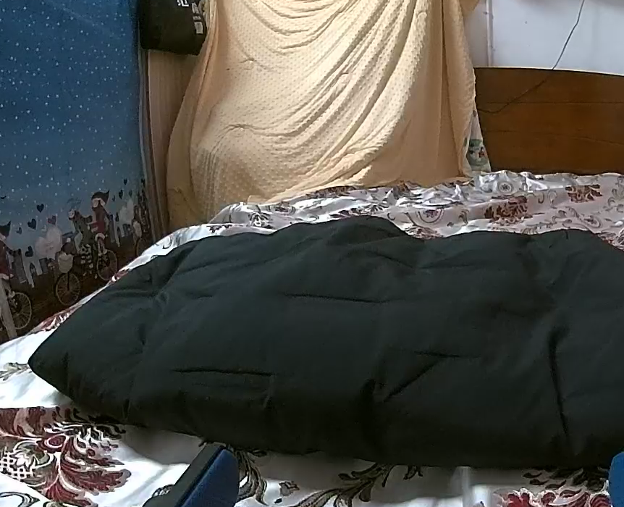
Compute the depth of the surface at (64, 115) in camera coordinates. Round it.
111 cm
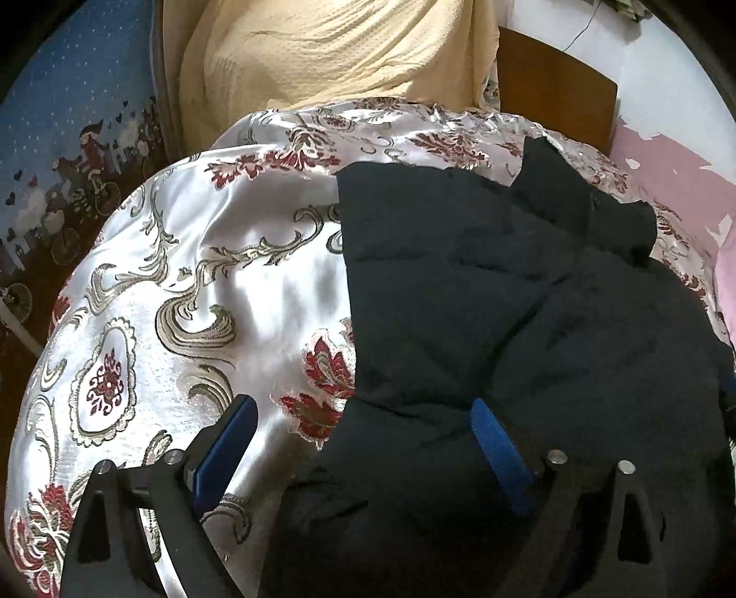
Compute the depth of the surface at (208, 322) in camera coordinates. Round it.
14 cm
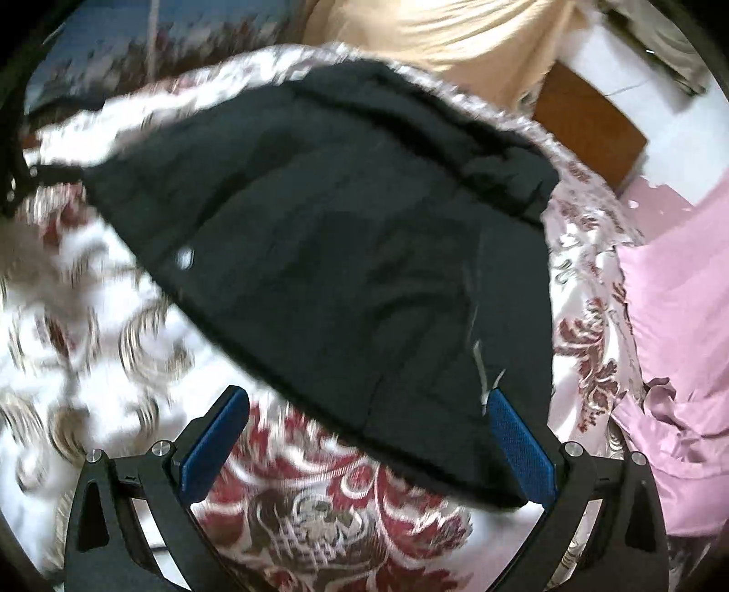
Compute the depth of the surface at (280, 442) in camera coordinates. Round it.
14 cm
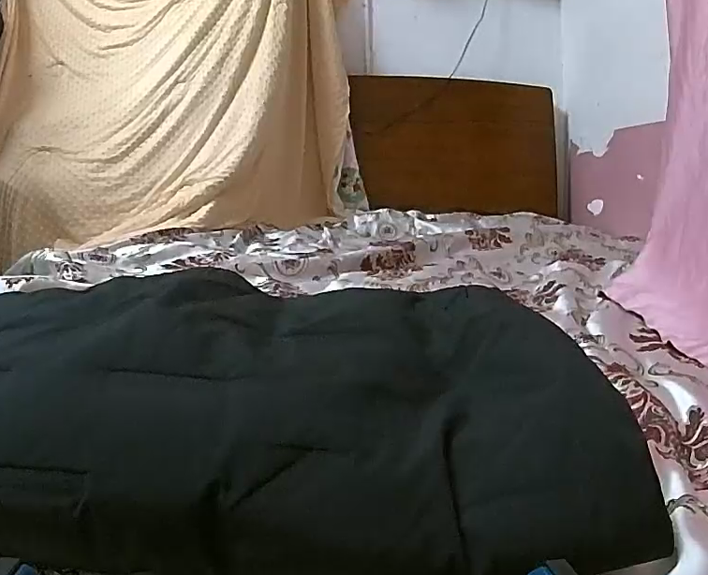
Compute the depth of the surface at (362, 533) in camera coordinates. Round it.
22 cm
